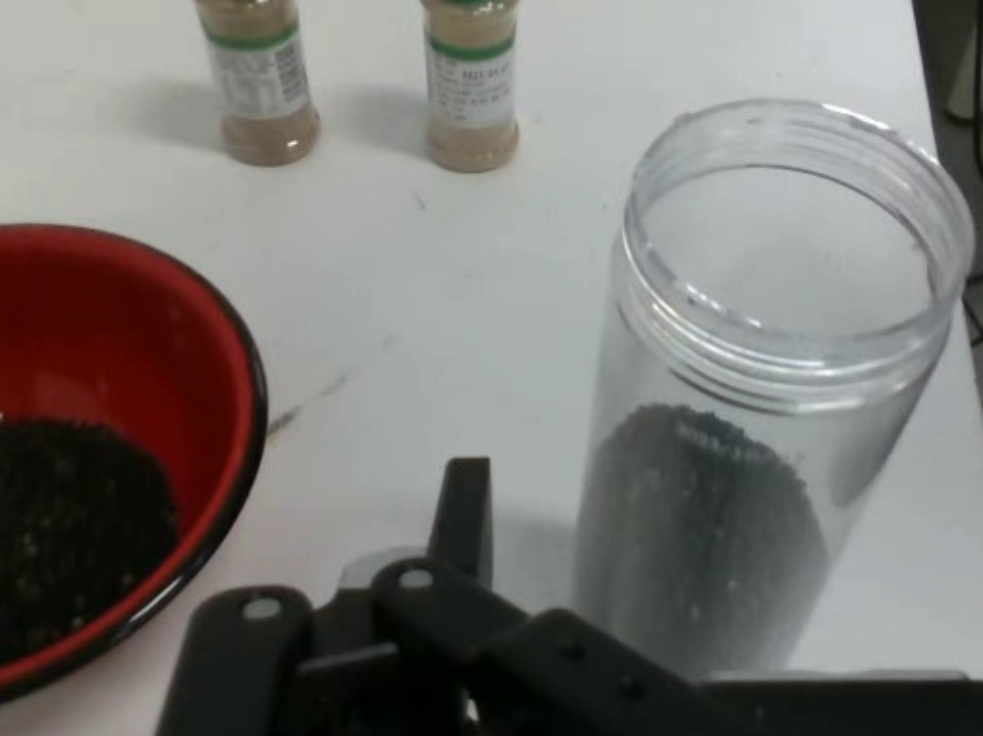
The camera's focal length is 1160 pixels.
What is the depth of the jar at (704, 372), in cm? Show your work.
Real size ≈ 5.8 cm
Endpoints: (601, 339), (896, 435)
Size in the image = √((896 - 601)² + (435 - 339)²) = 310 px
Depth = focal length · real size / size in the image = 1160 · 5.8 / 310 = 21.7 cm
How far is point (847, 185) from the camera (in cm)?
21.7
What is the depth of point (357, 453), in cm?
38.0
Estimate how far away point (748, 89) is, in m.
0.50
